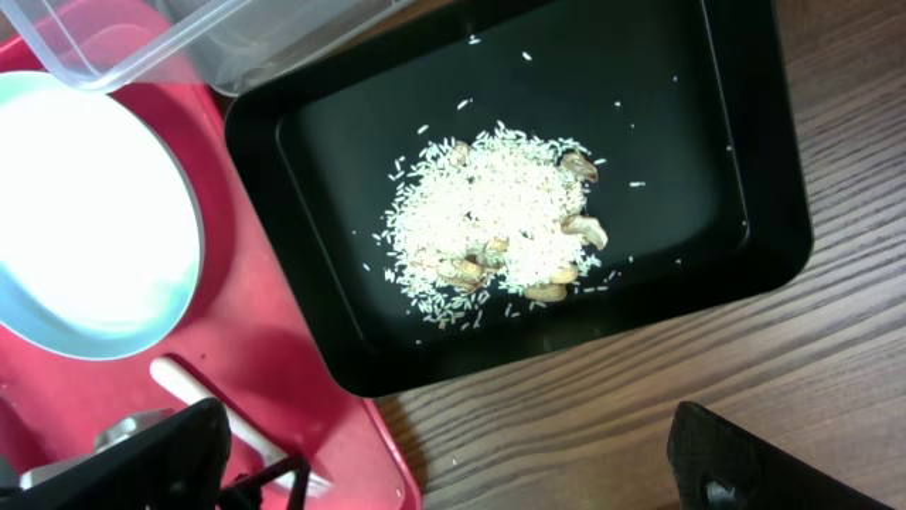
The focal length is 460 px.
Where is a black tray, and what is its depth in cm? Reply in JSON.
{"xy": [709, 227], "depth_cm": 26.6}
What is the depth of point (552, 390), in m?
0.307
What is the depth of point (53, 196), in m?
0.300
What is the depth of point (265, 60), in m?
0.260
